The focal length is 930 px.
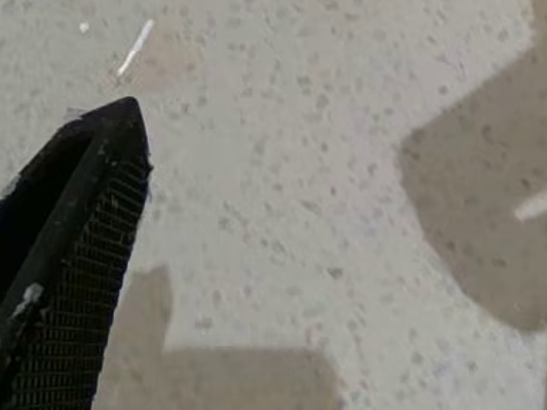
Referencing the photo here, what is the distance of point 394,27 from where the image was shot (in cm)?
27.5

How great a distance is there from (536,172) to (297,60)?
82mm

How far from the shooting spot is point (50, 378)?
8.9cm

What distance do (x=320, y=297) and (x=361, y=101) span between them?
0.203 feet

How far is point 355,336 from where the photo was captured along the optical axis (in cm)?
23.2

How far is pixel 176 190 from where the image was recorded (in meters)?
0.27

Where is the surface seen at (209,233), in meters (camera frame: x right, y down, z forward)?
(-0.016, 0.007, 0.256)

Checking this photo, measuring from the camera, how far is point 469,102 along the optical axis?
25.7 cm

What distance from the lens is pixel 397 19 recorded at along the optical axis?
0.905ft

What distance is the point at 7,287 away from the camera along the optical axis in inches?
3.58

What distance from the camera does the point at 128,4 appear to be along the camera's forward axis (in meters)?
0.30

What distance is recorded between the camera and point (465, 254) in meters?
0.23

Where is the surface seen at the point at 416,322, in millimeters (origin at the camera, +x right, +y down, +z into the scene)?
(37, 29, 229)

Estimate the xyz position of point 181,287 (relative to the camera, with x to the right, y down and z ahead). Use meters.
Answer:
(-0.023, 0.021, 0.249)
